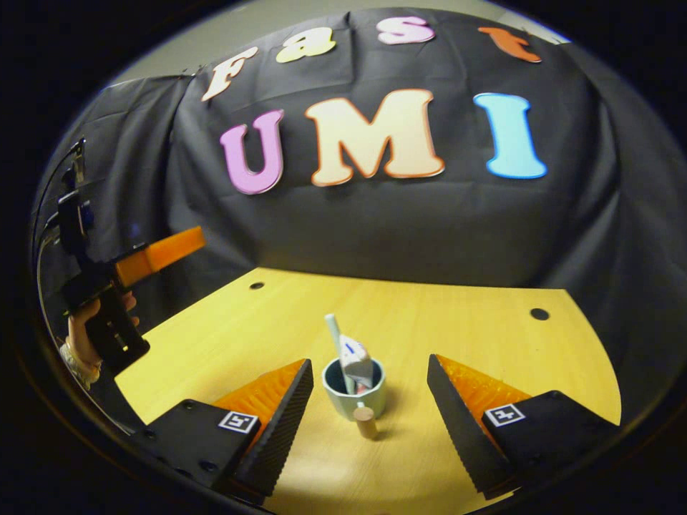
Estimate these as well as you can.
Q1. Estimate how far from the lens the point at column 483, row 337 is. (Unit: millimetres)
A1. 357 millimeters

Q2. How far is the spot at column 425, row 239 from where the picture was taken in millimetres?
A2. 579 millimeters

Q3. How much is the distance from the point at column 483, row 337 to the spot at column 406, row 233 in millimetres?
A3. 356 millimeters

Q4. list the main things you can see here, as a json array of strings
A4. ["black cloth backdrop", "colorful letters", "wooden table", "cup", "items with handles in the cup", "gripper fingers with square markers", "another gripper at the left", "hand"]

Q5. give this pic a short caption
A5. gripper reaching toward a cup on a table

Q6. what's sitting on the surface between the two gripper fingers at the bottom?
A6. it's a pale green cup with some long-handled items in it.

